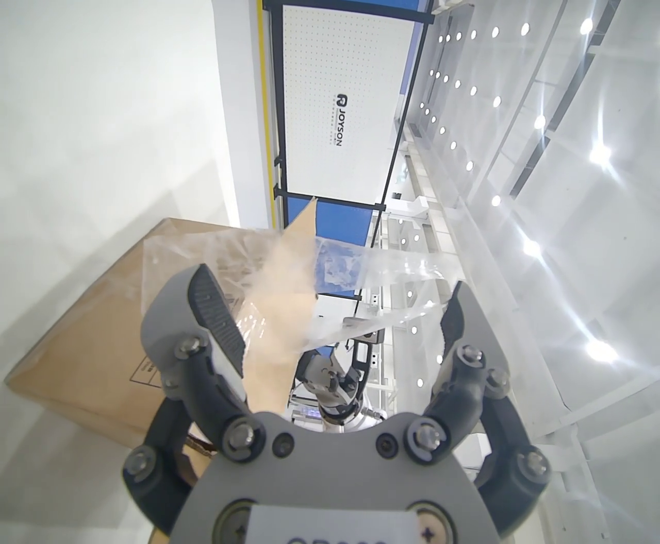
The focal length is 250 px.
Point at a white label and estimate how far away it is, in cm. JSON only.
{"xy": [271, 524], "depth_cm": 4.6}
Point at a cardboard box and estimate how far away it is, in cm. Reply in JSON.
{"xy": [90, 371], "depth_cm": 18.2}
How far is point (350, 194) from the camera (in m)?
2.539
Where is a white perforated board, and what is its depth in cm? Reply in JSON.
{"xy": [353, 55], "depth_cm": 178.5}
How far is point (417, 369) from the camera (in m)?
5.460
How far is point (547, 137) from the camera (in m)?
3.980
